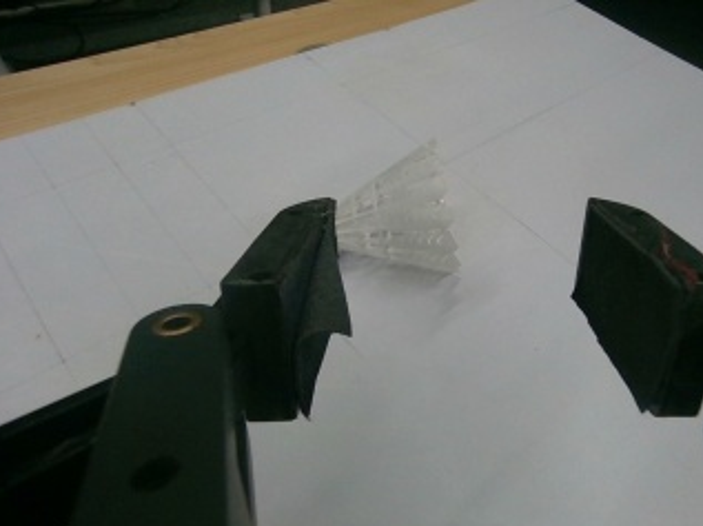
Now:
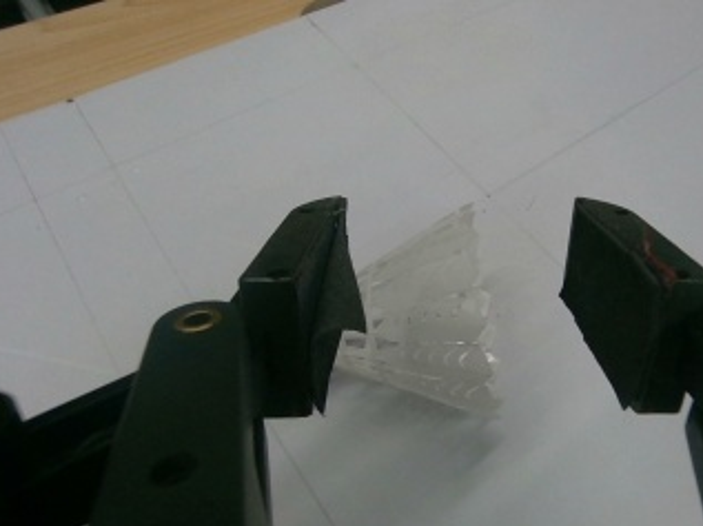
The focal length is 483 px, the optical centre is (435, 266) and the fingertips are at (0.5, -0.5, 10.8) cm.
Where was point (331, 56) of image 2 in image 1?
[323, 79]
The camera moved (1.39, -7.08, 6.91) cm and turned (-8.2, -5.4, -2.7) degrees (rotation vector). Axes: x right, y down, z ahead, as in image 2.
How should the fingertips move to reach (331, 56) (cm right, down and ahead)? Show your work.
In image 1: (323, 79)
Lens distortion: small
Without the rotation = (323, 79) rotated by (8.2, 5.4, 2.7) degrees = (375, -6)
Parallax in y = -6 - 56 = -62 px
Pixels from centre = -6 - 266 = -272 px
Depth = (focal length * move down - pixels from centre * move ahead) / parallax = (483 * (-7.08) - (-272) * 6.91) / (-62) = (-3419.64 - (-1879.52)) / (-62) = -1540.12 / (-62) = 24.8 cm
Right of the camera = (x - centre x) * depth / focal length = (331 - 435) * 24.8 / 483 = -5.3 cm
Down from the camera = (y - centre y) * depth / focal length = (56 - 266) * 24.8 / 483 = -10.8 cm
Offset = (right, down, depth) - fingertips = (-5.3, -10.8, 24.8) - (0.5, -0.5, 10.8) = (-5.8, -10.3, 14.0) cm
Between the fingers? no
